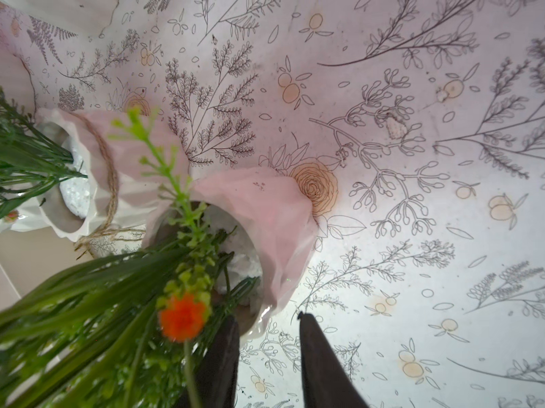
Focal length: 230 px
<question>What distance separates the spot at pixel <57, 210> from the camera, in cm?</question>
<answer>I'd say 17.5 cm.</answer>
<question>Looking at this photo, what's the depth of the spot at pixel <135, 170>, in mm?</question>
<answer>Estimated at 160 mm.</answer>
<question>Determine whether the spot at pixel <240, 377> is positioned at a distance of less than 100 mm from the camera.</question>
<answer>no</answer>
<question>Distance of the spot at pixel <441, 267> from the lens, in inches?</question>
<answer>Approximately 5.9 in.</answer>
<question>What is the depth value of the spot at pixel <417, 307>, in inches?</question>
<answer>I'd estimate 6.3 in.</answer>
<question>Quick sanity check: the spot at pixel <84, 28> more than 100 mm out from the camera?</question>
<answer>yes</answer>
